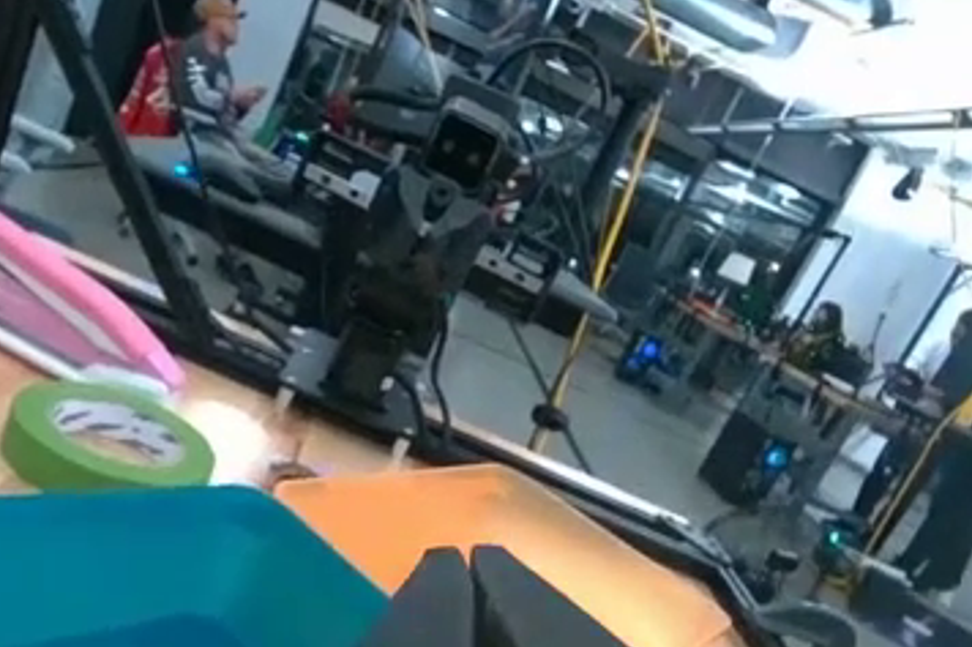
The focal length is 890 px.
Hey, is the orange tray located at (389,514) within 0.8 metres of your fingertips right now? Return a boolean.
True
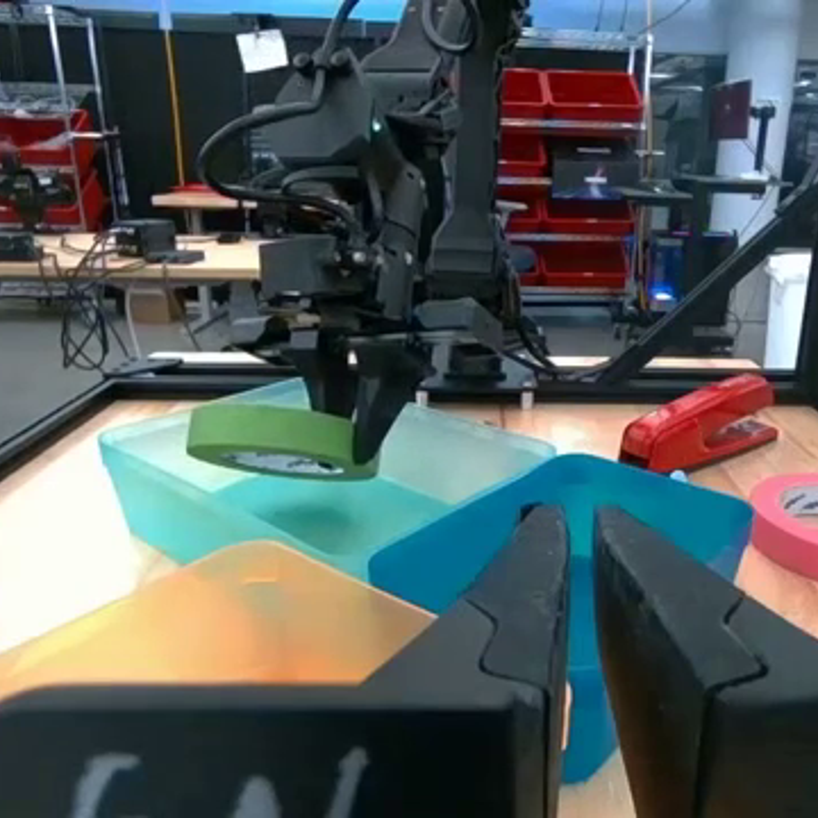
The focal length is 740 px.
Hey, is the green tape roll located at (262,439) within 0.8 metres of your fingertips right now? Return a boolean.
True
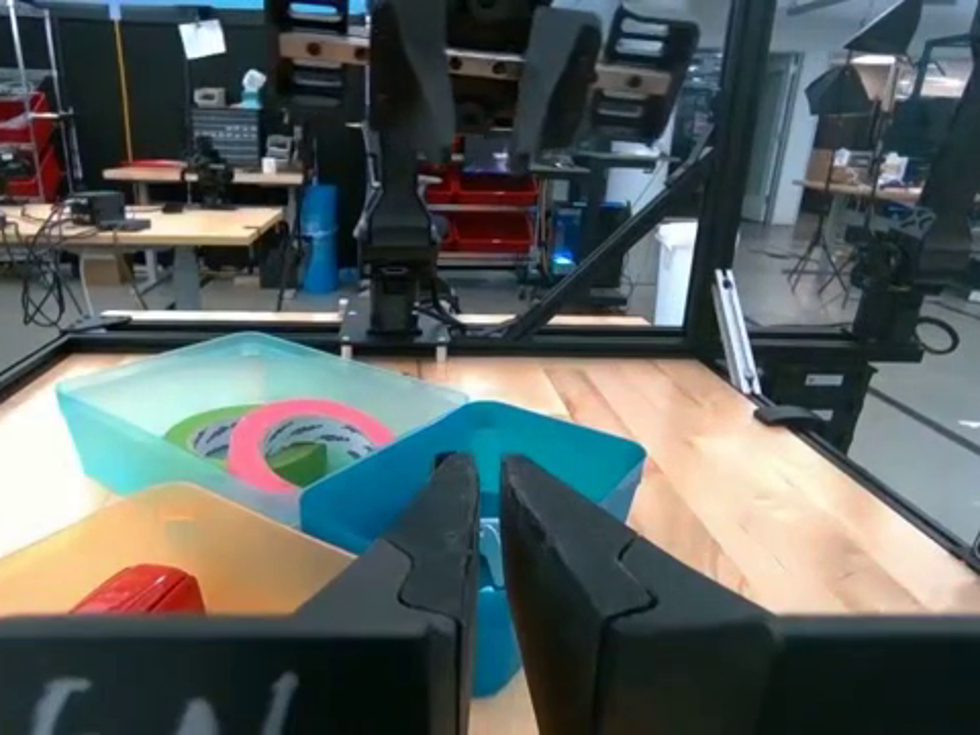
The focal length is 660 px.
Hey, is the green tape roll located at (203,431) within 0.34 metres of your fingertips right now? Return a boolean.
False
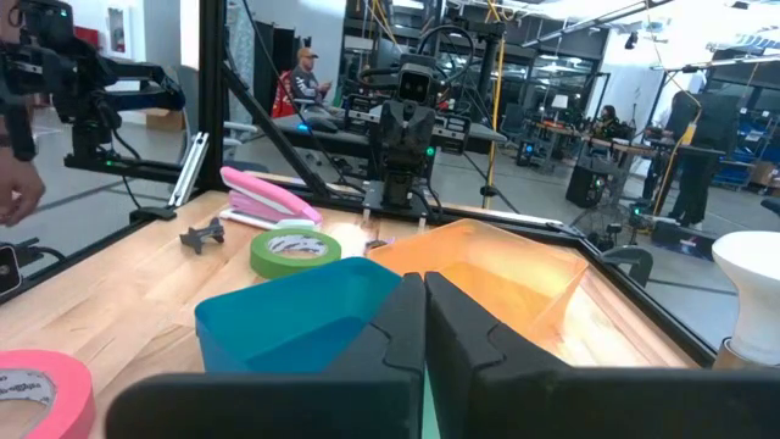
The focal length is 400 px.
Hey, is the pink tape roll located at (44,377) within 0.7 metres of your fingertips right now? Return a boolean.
True
